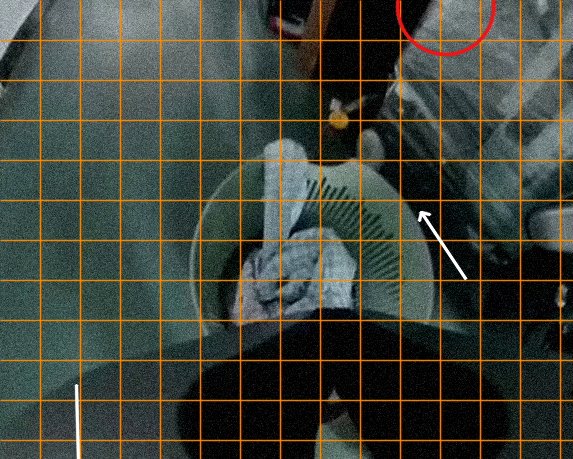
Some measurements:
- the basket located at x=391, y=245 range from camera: 454 mm
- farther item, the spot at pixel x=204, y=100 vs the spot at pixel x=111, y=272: the spot at pixel x=204, y=100
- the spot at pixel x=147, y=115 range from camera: 740 mm
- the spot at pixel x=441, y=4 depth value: 373 mm
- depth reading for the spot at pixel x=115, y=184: 637 mm
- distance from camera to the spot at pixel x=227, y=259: 574 mm
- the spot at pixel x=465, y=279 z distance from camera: 605 mm
